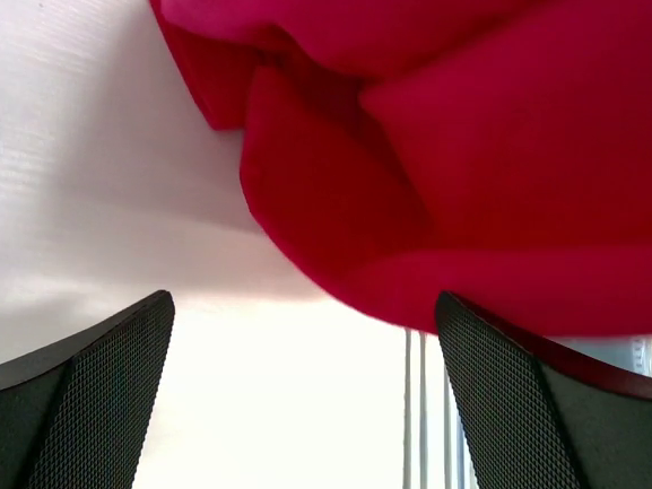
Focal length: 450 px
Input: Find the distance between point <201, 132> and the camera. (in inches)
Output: The camera is 10.1 in from point <201, 132>.
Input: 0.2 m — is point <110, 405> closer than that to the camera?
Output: Yes.
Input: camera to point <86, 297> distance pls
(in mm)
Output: Point <86, 297> sits about 205 mm away.
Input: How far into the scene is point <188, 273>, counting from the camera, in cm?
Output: 23.9 cm from the camera.
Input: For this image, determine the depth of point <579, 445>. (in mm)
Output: Approximately 75 mm.
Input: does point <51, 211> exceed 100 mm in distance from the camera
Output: Yes.
